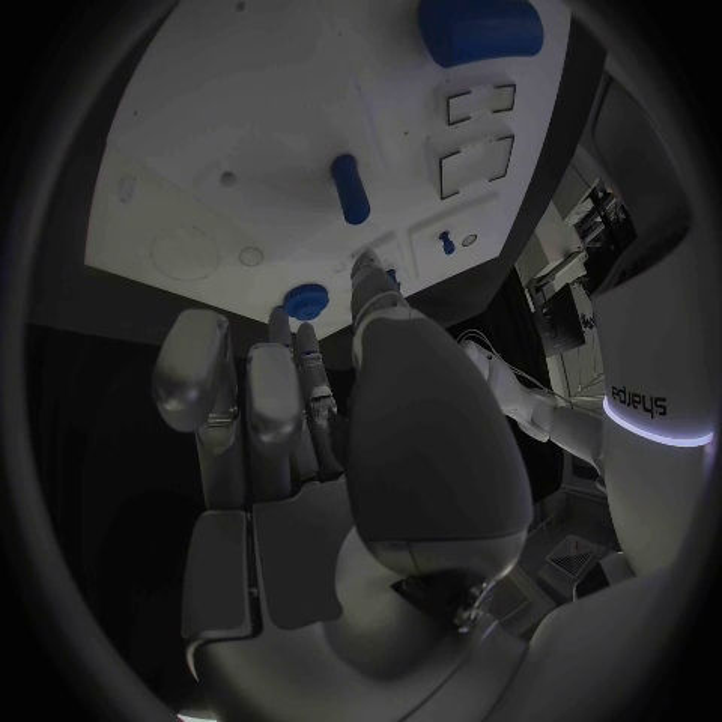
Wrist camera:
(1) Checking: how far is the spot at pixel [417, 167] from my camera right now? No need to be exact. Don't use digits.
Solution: one hundred thirty-two millimetres
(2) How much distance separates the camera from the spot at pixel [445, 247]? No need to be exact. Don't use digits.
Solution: two hundred two millimetres
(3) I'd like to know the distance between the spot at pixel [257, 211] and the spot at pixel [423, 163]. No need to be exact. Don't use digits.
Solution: one hundred thirty millimetres
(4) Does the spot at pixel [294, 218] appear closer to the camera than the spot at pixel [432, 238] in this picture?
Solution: yep
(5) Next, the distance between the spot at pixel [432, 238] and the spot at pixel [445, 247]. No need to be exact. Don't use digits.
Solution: twenty millimetres
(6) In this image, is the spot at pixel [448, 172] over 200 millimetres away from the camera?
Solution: nope
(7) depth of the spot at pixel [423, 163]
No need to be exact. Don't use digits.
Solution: one hundred twenty-eight millimetres
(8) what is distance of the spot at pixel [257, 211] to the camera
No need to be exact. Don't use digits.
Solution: one hundred seventeen millimetres
